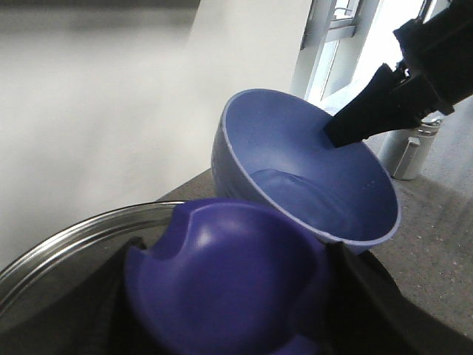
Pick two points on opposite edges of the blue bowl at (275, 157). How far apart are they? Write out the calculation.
Real size: about 14.2 cm
Opposite edges: (217, 128), (399, 209)
Size in the image = sqrt((399 - 217)^2 + (209 - 128)^2) = 199 px
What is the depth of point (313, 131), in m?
0.33
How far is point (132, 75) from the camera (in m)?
0.40
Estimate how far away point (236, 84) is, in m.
0.60
